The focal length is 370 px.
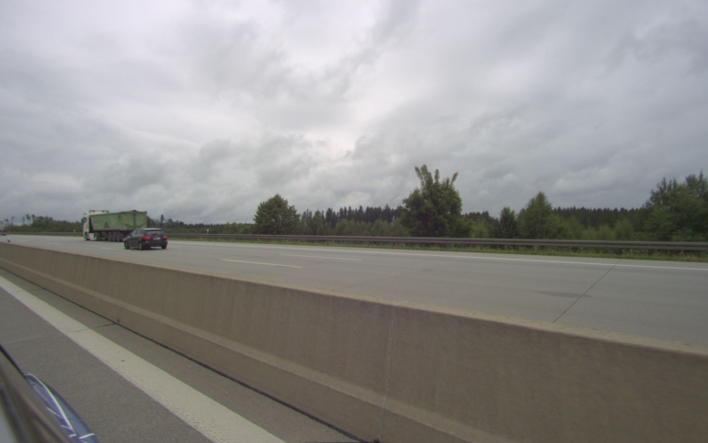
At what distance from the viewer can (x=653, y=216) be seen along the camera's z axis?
46.0 m

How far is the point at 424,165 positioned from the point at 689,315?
78.9 feet

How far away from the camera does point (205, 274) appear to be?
519 inches

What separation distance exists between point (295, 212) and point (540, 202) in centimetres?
3494

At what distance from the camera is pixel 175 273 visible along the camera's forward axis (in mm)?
13446

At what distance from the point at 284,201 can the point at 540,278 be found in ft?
120

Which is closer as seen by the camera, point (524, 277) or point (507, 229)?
point (524, 277)

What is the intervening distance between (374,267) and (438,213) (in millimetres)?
14997

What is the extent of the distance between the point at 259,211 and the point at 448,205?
23795mm

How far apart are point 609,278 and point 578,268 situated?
2536mm

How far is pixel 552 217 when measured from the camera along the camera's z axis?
171ft

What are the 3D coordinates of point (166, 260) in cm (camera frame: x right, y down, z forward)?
(-954, 202, 1929)

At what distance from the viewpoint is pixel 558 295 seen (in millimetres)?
8242

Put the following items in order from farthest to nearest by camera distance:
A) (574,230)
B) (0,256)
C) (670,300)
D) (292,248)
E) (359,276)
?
(574,230) > (292,248) > (0,256) > (359,276) > (670,300)

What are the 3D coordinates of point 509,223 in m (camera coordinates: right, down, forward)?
(23.76, 0.53, 54.17)

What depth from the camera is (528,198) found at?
172 feet

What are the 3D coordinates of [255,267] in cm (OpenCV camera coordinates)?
(-375, 187, 1491)

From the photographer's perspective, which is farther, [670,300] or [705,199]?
[705,199]

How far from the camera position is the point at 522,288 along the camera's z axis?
9232 mm

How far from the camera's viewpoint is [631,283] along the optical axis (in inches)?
382

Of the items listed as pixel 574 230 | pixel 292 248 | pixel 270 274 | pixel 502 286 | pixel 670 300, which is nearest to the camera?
pixel 670 300

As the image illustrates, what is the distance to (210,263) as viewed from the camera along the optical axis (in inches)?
668

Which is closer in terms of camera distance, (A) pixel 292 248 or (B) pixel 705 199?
(A) pixel 292 248
